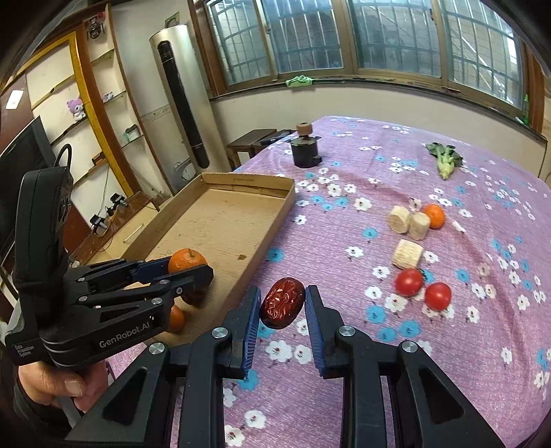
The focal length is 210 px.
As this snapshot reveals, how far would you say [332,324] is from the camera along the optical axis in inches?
3.34

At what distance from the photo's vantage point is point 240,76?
5.299 feet

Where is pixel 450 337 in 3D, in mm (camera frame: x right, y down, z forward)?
(173, 102, 147)

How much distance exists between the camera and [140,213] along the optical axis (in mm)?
1446

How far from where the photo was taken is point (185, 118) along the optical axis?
1.50m

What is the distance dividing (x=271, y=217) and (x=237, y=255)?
0.276 ft

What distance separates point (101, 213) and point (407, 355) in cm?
222.4

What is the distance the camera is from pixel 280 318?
10.6 centimetres

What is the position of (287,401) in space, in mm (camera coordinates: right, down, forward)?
(5, 145, 146)

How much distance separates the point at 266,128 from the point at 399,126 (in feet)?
4.43

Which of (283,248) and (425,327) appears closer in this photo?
(425,327)

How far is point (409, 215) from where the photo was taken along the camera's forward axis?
0.24 meters

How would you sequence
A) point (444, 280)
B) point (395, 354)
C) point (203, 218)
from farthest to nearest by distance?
point (203, 218) > point (444, 280) > point (395, 354)

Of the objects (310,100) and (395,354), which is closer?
(395,354)

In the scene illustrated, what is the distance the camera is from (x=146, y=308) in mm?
93

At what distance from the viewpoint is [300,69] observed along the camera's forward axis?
1293 mm

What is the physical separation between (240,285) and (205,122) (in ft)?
6.25
